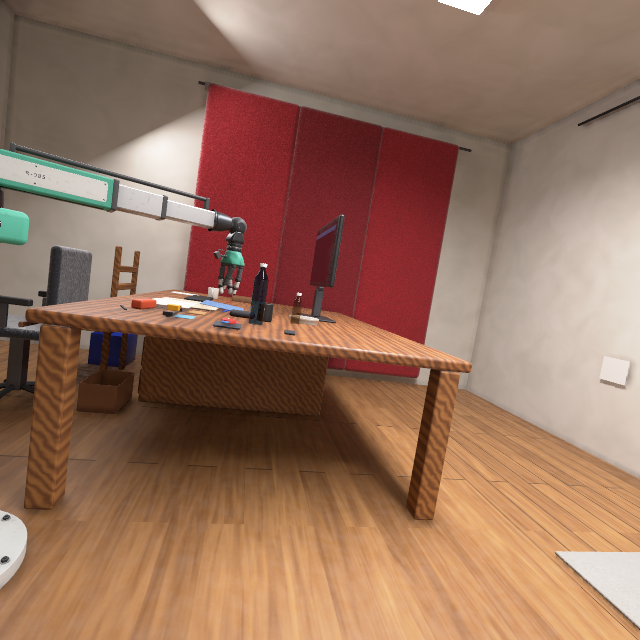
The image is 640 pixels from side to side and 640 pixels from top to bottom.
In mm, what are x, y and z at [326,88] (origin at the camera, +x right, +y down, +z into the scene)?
(67, -2373, 3788)

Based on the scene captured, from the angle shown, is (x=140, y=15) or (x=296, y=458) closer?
(x=296, y=458)

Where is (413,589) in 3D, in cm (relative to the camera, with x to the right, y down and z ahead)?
(31.8, 91.6, 125.6)

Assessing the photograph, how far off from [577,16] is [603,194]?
1353mm

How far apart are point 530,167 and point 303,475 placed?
158.51 inches

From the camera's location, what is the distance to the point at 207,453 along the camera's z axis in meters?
1.981

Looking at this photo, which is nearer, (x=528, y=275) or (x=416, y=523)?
(x=416, y=523)

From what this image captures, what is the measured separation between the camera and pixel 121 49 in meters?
3.541

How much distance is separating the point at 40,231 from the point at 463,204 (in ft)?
14.755

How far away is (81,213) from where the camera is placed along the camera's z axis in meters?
3.628

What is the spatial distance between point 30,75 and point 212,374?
3374mm

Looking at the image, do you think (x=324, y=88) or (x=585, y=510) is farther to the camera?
(x=324, y=88)

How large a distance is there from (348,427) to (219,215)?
1.856m

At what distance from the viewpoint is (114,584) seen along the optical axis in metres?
1.098

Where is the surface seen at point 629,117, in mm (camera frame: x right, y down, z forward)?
(2502, -1637, 2986)

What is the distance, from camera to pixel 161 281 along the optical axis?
383.2 centimetres

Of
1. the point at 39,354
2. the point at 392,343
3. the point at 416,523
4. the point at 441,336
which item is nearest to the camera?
the point at 39,354

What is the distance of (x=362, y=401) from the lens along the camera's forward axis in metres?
3.410

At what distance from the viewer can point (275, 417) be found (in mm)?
2665

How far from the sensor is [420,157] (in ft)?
13.173

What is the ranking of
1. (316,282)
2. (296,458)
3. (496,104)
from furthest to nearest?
(496,104), (316,282), (296,458)

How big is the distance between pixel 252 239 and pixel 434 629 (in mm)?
3358

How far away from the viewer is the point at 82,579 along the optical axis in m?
1.099
